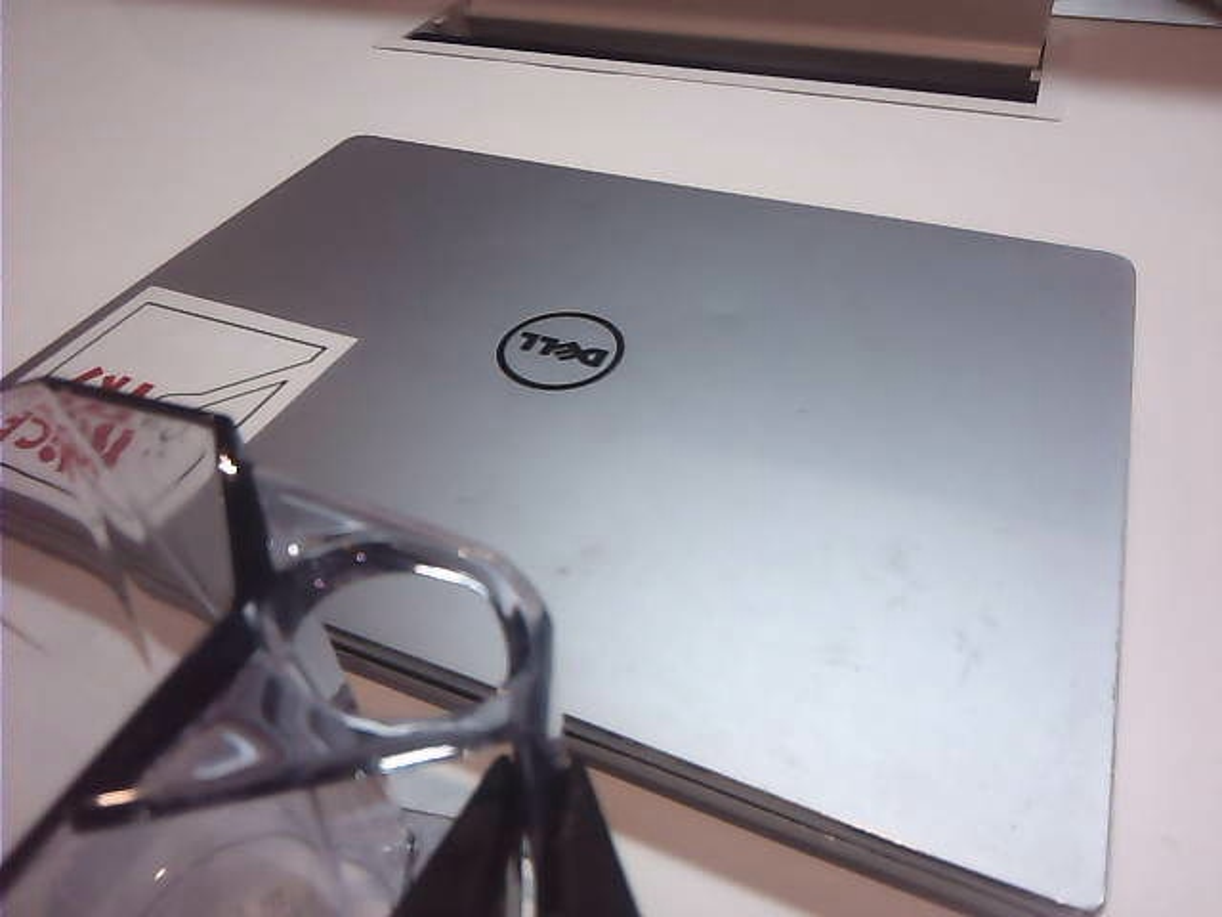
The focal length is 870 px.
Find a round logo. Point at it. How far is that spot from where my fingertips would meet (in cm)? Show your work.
Where the fingertips would meet: at (540, 793), depth ≈ 9.6 cm
Round logo: at (554, 352), depth ≈ 27.1 cm
Ahead = object depth − fingertip depth = 27.1 − 9.6 = 17.5 cm
Right of the fingertips ≈ -1.2 cm
Down from the fingertips ≈ -6.9 cm
Straight-line distance = √(ahead² + right² + down²) = √(17.5² + (-1.2)² + (-6.9)²) = 18.8 cm
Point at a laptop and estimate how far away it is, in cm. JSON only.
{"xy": [795, 453], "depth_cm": 23.4}
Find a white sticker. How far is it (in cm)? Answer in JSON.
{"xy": [180, 348], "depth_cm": 28.3}
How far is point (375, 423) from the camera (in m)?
0.251
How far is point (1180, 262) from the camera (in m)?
0.327
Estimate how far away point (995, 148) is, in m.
0.402
